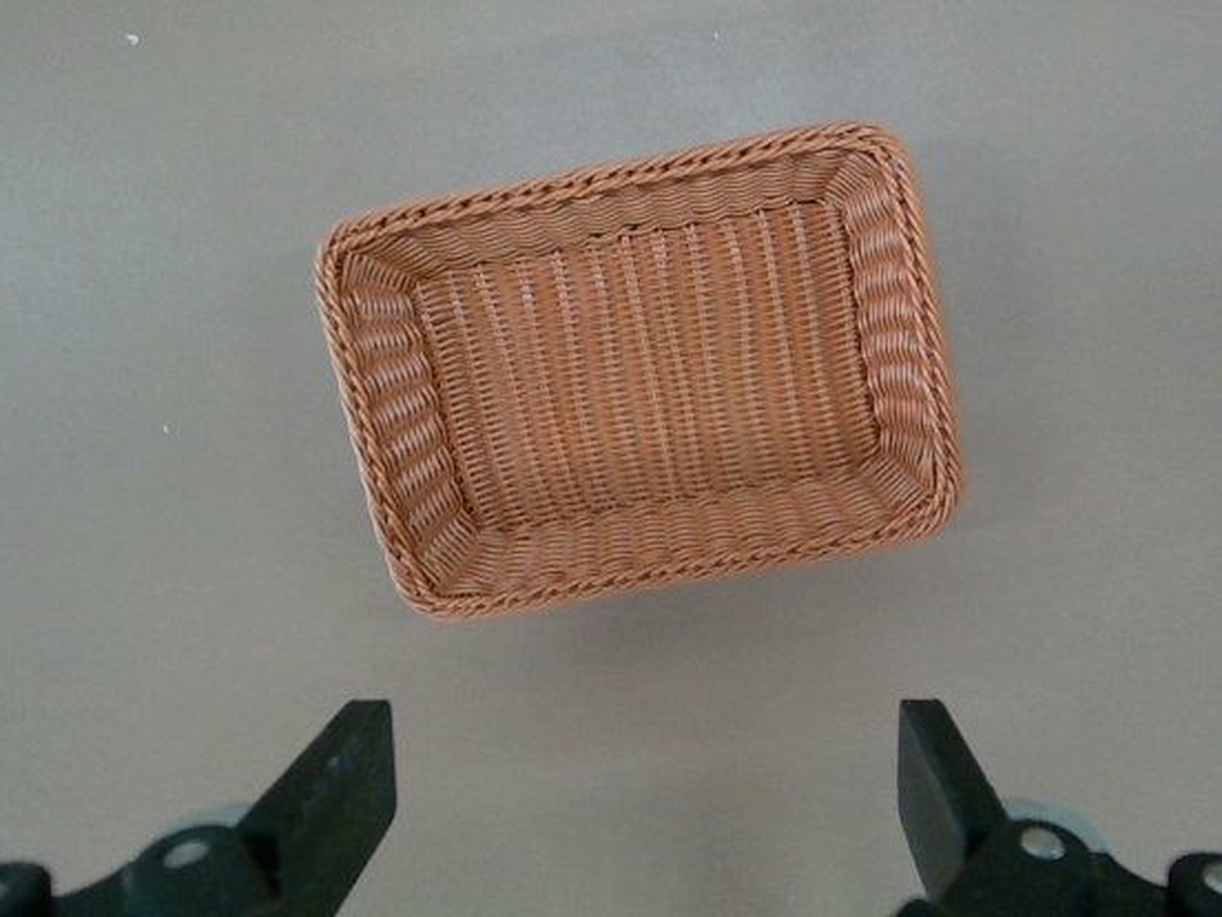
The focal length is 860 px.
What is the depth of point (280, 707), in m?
0.58
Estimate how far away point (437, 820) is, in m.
0.59
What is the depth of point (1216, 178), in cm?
53.0
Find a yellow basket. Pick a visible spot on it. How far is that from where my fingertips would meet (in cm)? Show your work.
Where the fingertips would meet: at (648, 719), depth ≈ 16.4 cm
Yellow basket: at (647, 373), depth ≈ 54.2 cm
Forward = object depth - fingertip depth = 54.2 - 16.4 = 37.8 cm
Right of the fingertips ≈ -2.4 cm
Down from the fingertips ≈ -7.6 cm
Total distance = √(forward² + right² + down²) = √(37.8² + (-2.4)² + (-7.6)²) = 38.6 cm
